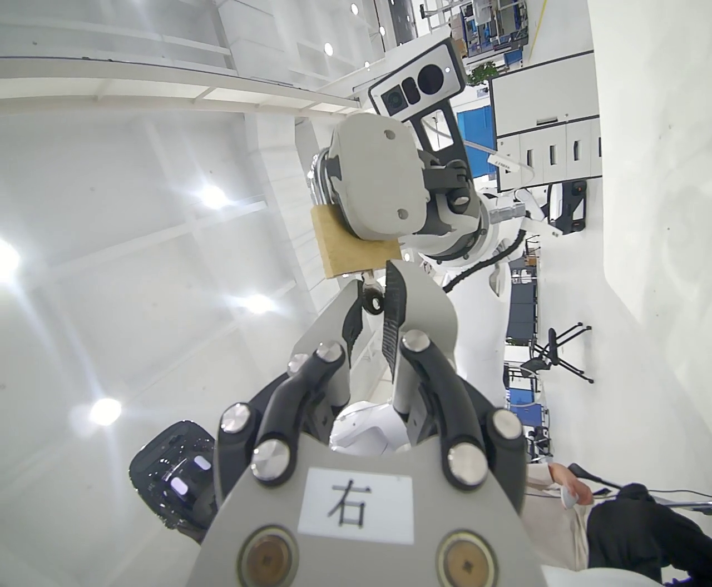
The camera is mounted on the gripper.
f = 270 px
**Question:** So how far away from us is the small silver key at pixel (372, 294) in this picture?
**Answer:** 13.3cm.

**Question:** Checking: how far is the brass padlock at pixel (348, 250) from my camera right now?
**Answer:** 13.1cm.

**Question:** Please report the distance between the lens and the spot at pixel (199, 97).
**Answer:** 262.5cm.

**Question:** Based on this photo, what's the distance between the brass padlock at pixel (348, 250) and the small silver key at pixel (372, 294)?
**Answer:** 2.5cm.

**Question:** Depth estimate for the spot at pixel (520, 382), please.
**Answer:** 474.3cm.

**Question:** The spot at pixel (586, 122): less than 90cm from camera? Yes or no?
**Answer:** No.

